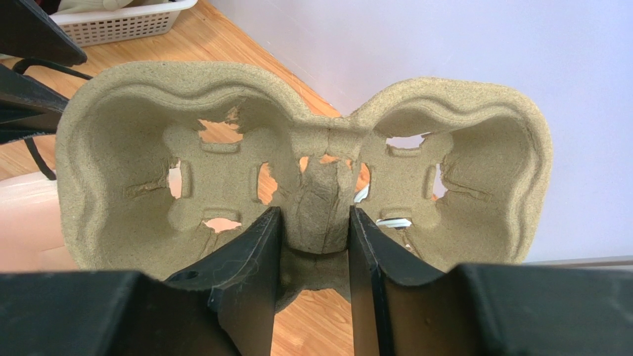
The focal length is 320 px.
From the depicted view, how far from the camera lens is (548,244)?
0.651 metres

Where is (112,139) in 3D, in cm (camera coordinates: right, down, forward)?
(-8.2, -1.5, 13.0)

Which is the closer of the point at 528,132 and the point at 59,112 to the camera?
the point at 528,132

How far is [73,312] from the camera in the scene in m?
0.032

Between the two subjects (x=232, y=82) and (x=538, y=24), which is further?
(x=538, y=24)

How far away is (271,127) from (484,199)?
0.109 metres

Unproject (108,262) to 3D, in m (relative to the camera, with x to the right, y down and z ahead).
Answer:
(-0.087, 0.036, 0.134)

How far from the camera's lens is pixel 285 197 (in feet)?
0.460

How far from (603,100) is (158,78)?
0.530 metres

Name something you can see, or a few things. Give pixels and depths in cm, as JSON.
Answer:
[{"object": "tan pulp cup carrier", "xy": [222, 118], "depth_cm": 13.2}]

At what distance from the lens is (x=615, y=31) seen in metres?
0.356

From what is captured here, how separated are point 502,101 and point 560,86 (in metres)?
0.402

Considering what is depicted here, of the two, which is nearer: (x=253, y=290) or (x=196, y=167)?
(x=253, y=290)

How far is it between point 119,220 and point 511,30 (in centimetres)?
47.8

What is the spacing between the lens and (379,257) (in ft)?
0.282

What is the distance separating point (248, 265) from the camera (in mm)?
82

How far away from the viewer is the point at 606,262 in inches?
23.47

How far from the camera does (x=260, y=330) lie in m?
0.094
